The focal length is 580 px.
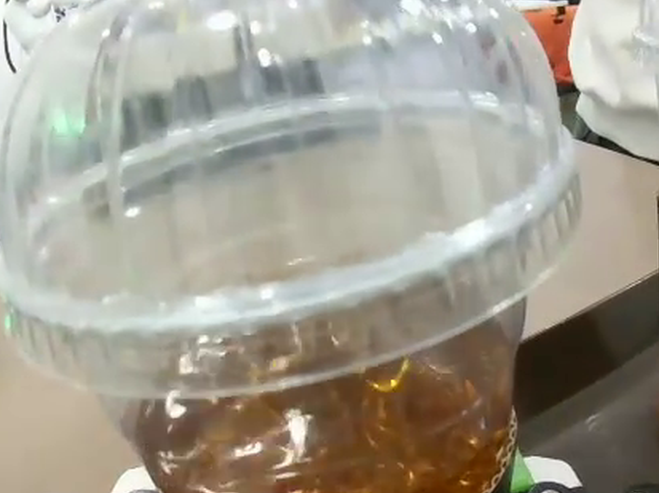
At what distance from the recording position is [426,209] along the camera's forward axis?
69 mm

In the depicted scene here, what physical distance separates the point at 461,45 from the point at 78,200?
5.4cm

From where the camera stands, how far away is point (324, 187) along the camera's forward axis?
0.224ft

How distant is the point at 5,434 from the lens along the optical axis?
289 mm

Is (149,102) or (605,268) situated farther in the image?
(605,268)

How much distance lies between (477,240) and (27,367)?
0.372 m

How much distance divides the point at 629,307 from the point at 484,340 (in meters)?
0.201

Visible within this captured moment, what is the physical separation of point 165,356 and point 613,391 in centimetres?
21.9

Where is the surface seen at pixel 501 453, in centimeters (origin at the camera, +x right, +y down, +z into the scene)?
(2.8, 3.4, 8.7)

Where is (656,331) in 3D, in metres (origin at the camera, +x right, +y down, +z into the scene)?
(0.155, 0.040, 0.243)

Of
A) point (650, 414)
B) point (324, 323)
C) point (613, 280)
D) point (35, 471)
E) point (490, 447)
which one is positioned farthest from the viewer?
point (613, 280)

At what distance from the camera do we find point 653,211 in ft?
1.184

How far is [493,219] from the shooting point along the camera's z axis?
2.75 inches

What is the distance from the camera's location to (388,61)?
0.070m

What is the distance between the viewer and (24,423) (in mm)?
296

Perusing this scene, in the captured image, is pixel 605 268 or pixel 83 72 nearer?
pixel 83 72

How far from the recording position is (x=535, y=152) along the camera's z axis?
0.074 metres

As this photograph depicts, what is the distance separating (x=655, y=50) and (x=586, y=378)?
0.151m

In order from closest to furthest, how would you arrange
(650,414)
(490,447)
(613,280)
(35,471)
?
1. (490,447)
2. (650,414)
3. (35,471)
4. (613,280)

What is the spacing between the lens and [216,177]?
0.069 m

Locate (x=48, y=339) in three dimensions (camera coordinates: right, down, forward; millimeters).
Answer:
(-37, 12, 70)

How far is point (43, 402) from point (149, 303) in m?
0.302

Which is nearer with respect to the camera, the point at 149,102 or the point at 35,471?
the point at 149,102
